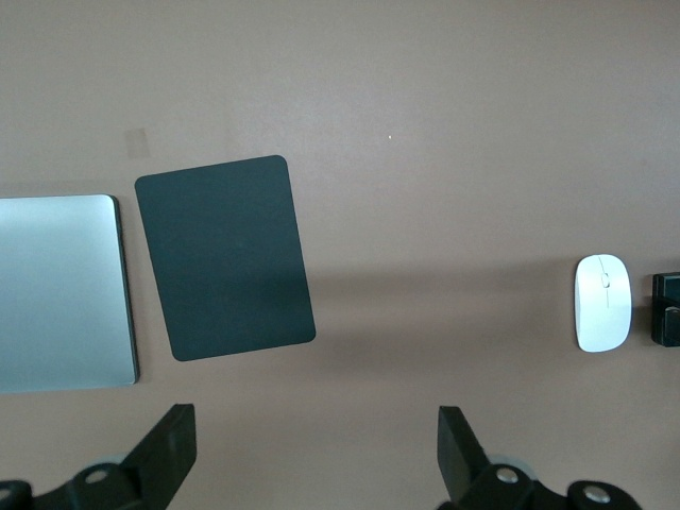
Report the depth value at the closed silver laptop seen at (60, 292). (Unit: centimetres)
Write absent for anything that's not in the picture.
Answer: The depth of the closed silver laptop seen at (60, 292) is 43.6 centimetres.
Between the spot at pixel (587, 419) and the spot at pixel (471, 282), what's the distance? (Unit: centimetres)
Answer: The spot at pixel (587, 419) and the spot at pixel (471, 282) sit about 22.6 centimetres from each other.
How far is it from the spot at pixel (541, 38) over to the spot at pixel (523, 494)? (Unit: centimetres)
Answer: Between the spot at pixel (541, 38) and the spot at pixel (523, 494), the distance is 46.8 centimetres.
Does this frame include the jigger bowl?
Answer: no
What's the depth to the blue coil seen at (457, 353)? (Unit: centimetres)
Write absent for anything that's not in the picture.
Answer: absent
